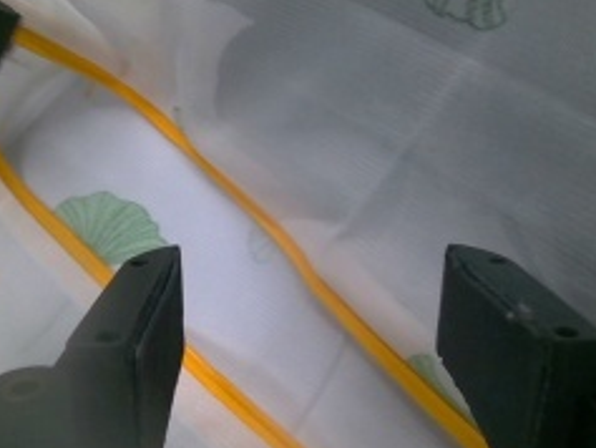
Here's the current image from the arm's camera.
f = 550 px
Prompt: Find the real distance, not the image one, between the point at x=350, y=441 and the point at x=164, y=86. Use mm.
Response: Somewhere around 145 mm.

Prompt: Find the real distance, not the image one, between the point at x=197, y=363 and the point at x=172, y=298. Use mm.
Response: Somewhere around 68 mm.

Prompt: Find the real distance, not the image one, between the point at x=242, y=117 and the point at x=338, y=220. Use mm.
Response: Somewhere around 52 mm.

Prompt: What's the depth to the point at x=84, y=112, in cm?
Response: About 21.6 cm from the camera.

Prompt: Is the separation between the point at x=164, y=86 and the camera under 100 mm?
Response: no

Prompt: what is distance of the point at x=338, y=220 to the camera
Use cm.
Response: The depth is 17.2 cm.

